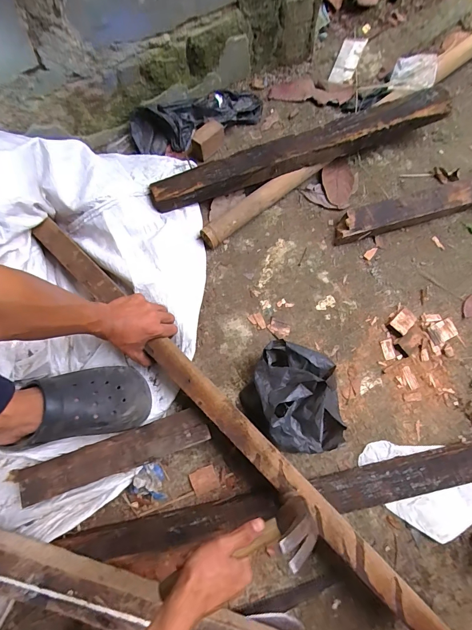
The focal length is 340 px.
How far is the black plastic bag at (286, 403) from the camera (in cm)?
60.2
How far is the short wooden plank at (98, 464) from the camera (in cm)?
56.5
